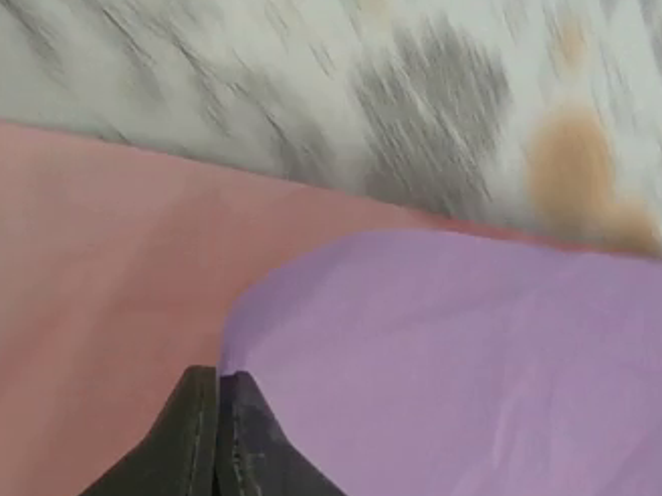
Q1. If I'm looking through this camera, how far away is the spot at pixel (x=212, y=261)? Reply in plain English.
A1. From the lens, the spot at pixel (x=212, y=261) is about 22.1 cm away.

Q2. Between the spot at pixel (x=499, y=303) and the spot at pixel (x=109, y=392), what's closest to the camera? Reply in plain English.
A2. In the comparison between the spot at pixel (x=499, y=303) and the spot at pixel (x=109, y=392), the closer to the camera is the spot at pixel (x=109, y=392).

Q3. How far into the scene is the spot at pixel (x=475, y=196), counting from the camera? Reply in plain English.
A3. From the viewpoint of this photo, the spot at pixel (x=475, y=196) is 27.2 cm away.

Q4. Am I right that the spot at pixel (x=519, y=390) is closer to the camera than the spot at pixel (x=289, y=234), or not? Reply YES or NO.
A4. NO

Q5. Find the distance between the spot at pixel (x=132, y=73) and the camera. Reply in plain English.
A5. Along the camera's viewing axis, the spot at pixel (x=132, y=73) is 20.7 cm out.

